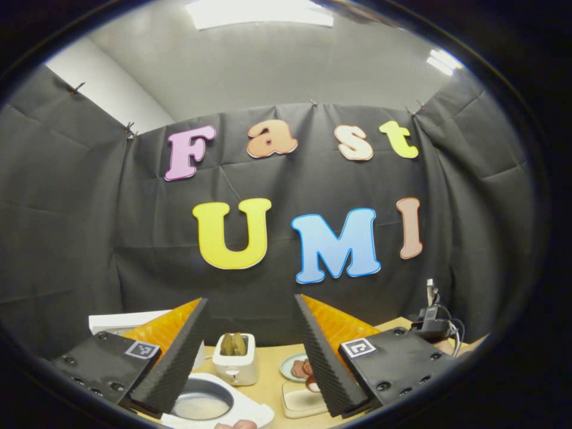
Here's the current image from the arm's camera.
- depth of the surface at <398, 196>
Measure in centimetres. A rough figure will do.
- 62 centimetres
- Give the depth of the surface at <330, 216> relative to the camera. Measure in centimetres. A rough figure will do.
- 59 centimetres
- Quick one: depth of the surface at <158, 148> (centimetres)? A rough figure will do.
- 60 centimetres
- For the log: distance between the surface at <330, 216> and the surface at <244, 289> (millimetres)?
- 374 millimetres
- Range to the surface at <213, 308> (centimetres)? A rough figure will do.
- 53 centimetres
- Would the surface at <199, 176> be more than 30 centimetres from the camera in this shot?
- yep
